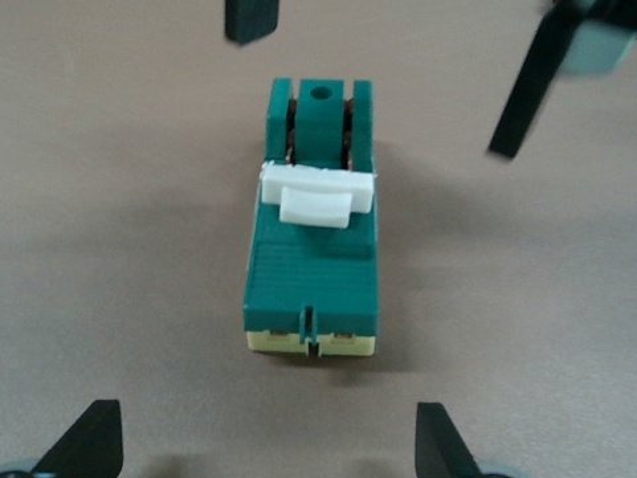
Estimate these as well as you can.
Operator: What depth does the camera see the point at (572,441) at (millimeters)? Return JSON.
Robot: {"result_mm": 163}
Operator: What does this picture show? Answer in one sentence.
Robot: A green electrical switch with a white plastic handle and a cream base lies on a plain greyish-beige surface, with black gripper fingertips visible around the edges of the view.
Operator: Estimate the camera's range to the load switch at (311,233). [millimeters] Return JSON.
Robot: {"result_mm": 179}
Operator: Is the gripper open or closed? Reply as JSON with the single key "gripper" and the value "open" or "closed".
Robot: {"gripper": "open"}
